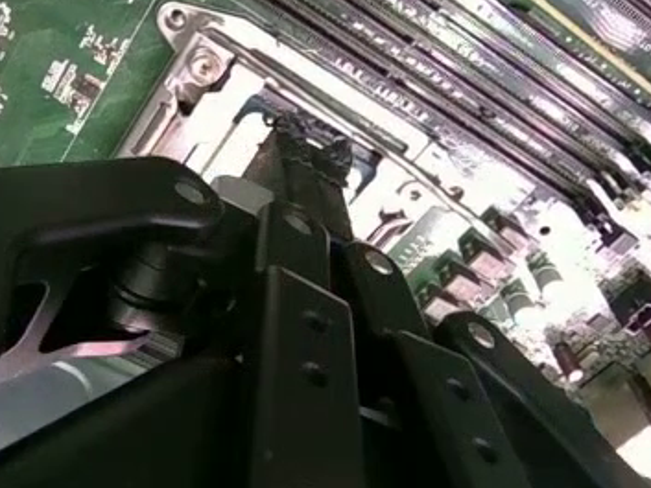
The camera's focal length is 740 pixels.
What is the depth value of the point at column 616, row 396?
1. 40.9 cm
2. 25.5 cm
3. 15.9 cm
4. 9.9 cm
2.

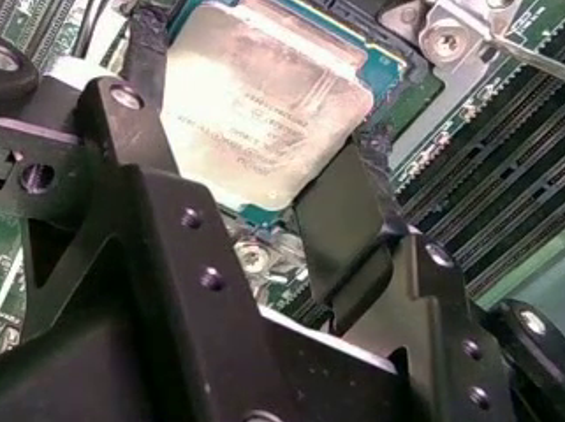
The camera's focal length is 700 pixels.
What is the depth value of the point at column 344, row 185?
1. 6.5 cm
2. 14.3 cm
2.

